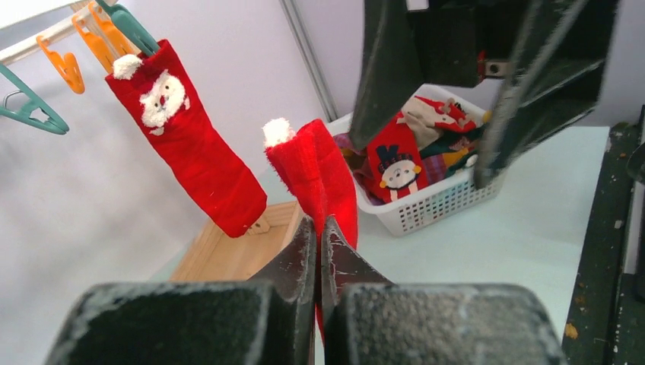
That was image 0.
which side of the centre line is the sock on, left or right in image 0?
Left.
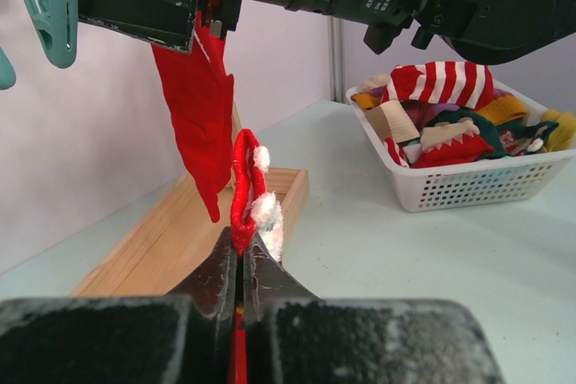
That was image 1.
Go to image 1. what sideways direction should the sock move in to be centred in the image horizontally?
Left.
